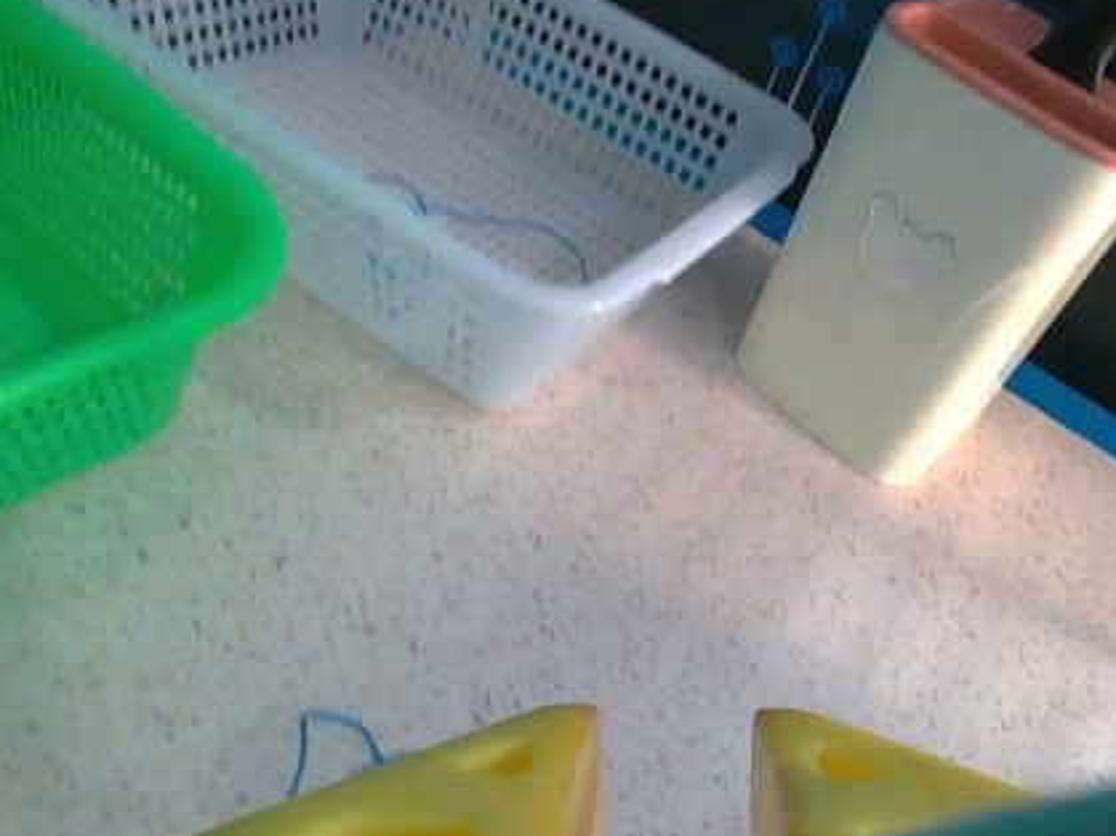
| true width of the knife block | 12.9cm. |
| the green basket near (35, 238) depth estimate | 45.0cm. |
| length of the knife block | 20.7cm. |
